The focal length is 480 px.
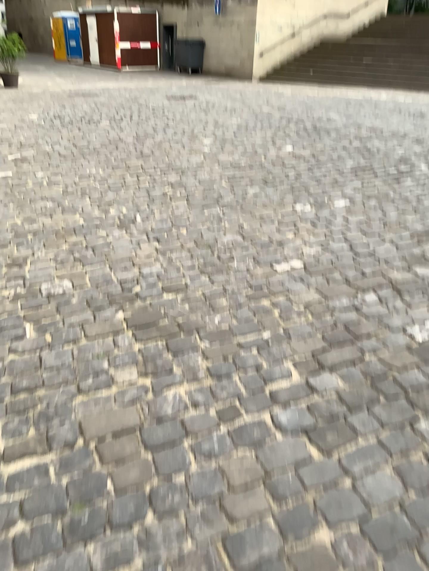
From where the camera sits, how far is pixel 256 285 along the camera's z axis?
2824 mm

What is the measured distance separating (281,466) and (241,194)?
3.09 m

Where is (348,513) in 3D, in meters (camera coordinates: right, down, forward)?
(0.42, 0.72, 1.49)

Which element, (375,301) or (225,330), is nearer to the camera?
(225,330)

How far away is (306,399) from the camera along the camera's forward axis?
195 centimetres

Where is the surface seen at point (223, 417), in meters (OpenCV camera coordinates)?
(0.03, 0.52, 1.87)

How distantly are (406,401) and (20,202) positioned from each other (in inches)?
135

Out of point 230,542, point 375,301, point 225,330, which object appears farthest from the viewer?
point 375,301

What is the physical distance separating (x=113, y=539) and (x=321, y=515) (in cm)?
64

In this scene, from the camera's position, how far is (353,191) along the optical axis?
443 centimetres

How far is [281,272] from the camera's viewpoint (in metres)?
2.98

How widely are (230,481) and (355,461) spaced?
0.45 metres

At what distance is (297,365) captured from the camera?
214cm

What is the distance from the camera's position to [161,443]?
175 centimetres

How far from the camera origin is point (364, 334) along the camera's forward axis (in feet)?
7.72

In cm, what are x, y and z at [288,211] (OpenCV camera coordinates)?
(60, -60, 395)

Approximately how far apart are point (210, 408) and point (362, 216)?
2494mm

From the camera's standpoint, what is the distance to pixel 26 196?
4223mm

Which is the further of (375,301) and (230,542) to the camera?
(375,301)

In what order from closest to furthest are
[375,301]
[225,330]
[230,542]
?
[230,542], [225,330], [375,301]

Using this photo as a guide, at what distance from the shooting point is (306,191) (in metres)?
4.45

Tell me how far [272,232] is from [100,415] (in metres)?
2.11
